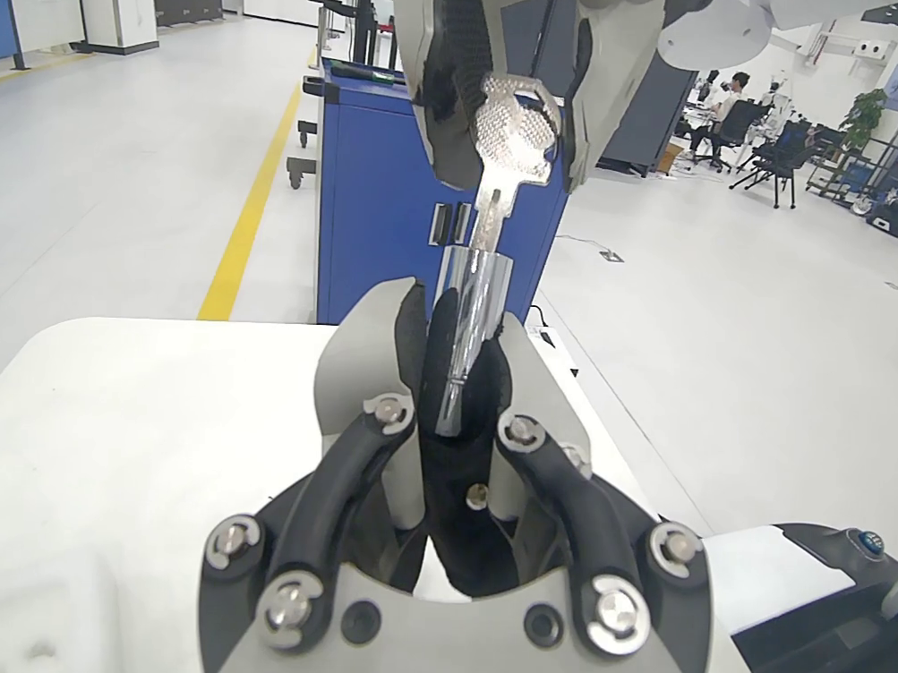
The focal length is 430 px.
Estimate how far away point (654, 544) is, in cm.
7.0
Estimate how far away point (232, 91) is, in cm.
399.0
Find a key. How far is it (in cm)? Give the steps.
Location: (512, 136)
Endpoints: (482, 161), (550, 168)
Size in the image = sqrt((550 - 482)^2 + (168 - 161)^2) = 68 px
True size: about 1.7 cm
Depth = focal length * true size / size in the image = 430 * 1.7 / 68 = 10.8 cm
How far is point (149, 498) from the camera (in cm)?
31.7
